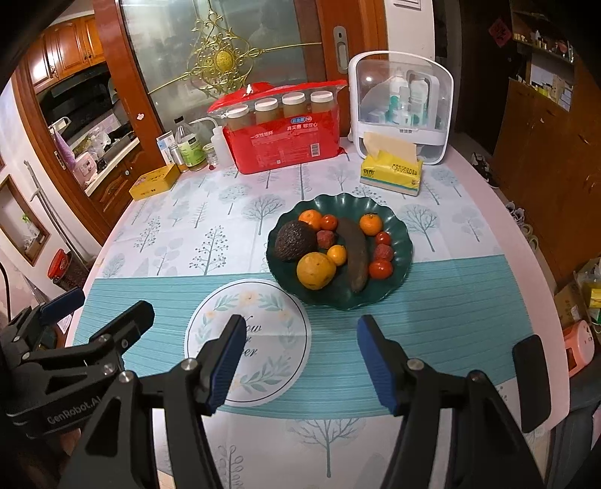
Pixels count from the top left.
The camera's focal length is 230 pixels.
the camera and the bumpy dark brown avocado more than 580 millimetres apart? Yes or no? No.
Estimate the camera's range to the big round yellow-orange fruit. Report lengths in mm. 311
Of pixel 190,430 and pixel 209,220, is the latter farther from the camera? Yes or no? Yes.
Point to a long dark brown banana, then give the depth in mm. 355,255, 332 millimetres
